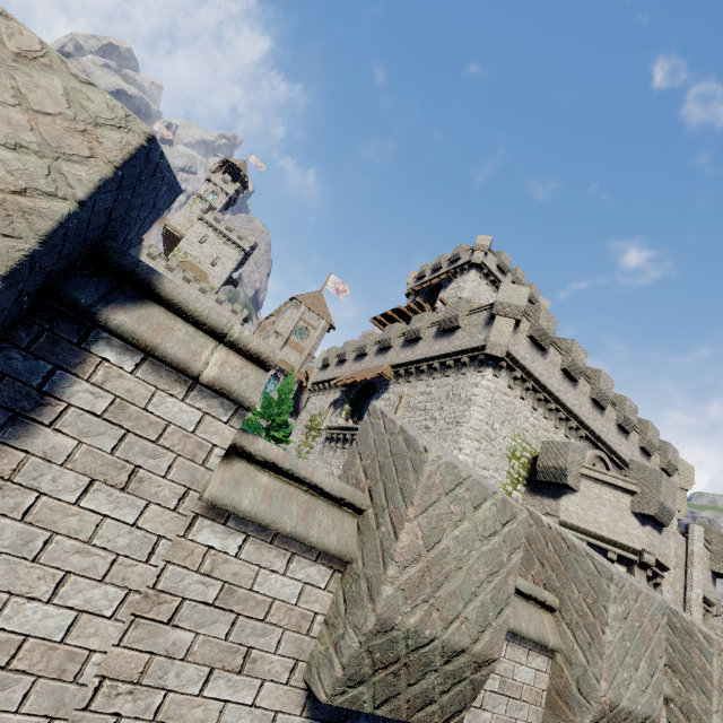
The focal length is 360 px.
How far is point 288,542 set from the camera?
263 centimetres

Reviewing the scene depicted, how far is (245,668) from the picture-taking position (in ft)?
7.77

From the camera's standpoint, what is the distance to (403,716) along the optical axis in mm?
2604

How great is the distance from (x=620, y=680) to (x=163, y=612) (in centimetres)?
451

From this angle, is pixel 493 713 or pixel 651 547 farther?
pixel 651 547

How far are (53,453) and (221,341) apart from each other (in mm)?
1134

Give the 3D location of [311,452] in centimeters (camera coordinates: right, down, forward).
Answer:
(-361, 653, 2595)

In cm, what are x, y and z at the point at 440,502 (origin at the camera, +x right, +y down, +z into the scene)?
(60, 108, 277)

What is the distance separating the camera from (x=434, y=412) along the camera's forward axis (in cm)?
1770

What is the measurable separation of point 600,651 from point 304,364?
147 feet

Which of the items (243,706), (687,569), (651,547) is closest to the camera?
(243,706)

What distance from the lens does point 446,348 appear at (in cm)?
1925

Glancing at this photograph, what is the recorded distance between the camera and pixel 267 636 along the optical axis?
2465 millimetres

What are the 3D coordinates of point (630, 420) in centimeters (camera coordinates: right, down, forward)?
(1579, 348, 2119)

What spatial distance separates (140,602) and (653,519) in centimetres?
1815

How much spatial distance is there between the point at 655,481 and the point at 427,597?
16608mm

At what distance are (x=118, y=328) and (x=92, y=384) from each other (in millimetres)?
360

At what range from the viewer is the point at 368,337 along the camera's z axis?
89.2 feet

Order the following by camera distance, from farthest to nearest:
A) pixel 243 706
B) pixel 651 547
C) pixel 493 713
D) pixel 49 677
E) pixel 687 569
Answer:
1. pixel 687 569
2. pixel 651 547
3. pixel 493 713
4. pixel 243 706
5. pixel 49 677

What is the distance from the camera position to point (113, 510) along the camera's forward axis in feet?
6.86

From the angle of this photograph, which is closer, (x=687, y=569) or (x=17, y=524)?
(x=17, y=524)

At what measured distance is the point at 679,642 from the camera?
17.7 feet

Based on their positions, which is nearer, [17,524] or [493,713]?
[17,524]
